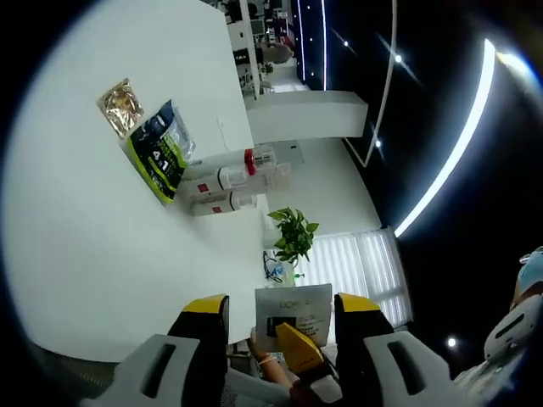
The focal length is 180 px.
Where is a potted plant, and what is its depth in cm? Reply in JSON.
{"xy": [294, 243], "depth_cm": 110.9}
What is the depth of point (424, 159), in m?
1.765
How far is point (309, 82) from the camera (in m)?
4.830
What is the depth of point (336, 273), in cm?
243.1
